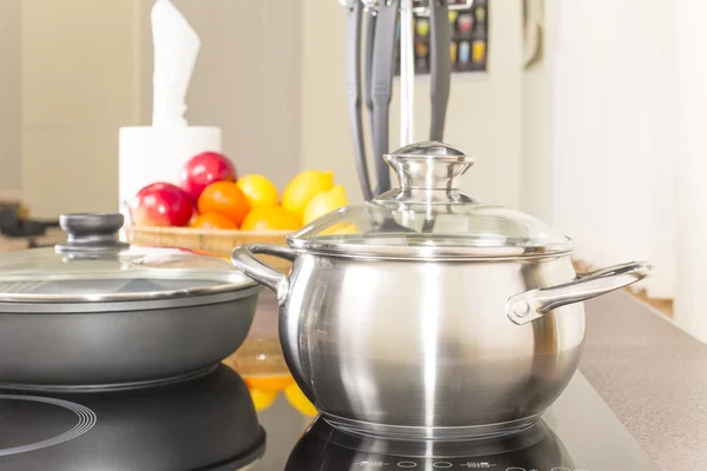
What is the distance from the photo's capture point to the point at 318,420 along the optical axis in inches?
22.0

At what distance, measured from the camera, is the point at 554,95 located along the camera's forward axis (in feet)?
12.2

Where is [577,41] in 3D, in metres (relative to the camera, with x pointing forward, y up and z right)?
(3.16, 0.72, 0.83)

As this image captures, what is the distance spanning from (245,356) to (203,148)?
2.74 feet

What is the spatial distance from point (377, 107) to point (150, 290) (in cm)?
100

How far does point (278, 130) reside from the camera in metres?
4.69

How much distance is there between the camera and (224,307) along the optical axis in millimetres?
634

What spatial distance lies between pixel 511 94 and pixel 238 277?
3947 mm

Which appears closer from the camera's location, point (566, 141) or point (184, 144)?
point (184, 144)

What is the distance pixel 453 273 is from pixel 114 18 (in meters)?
4.50

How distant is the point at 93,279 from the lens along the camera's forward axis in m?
0.60

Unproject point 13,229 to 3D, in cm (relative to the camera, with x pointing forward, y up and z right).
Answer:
(333, 3, -133)

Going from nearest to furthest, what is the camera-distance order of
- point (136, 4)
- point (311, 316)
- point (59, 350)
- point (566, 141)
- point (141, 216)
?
point (311, 316) < point (59, 350) < point (141, 216) < point (566, 141) < point (136, 4)

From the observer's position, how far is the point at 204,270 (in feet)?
2.14

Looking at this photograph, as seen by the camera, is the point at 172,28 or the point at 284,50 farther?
the point at 284,50

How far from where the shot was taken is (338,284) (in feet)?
1.57

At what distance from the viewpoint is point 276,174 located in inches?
187

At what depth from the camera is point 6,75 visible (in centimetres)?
442

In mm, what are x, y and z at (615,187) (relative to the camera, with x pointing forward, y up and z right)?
(2270, 127, 698)

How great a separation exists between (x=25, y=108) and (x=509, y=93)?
2583 mm

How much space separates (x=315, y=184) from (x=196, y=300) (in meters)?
0.70

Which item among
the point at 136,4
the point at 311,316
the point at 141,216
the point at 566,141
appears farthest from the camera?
the point at 136,4

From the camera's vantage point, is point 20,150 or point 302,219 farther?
point 20,150
